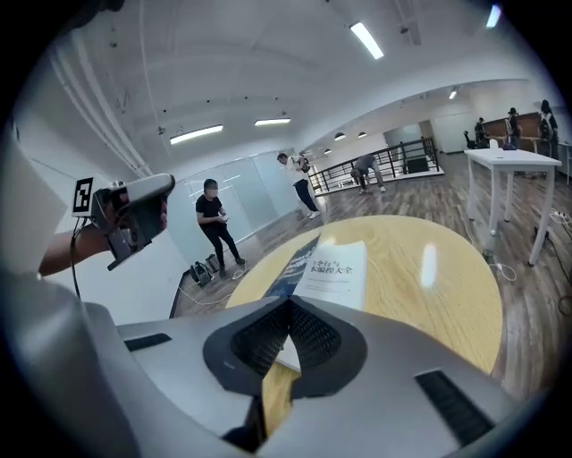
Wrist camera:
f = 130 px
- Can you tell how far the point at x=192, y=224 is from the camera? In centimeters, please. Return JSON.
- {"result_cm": 321.4}
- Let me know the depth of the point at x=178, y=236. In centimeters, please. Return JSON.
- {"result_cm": 300.8}
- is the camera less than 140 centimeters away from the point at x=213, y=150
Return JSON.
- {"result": false}
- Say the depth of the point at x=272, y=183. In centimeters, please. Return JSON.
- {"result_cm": 466.7}
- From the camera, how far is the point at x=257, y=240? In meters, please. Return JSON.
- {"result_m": 3.463}
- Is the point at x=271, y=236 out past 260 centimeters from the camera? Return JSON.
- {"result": true}
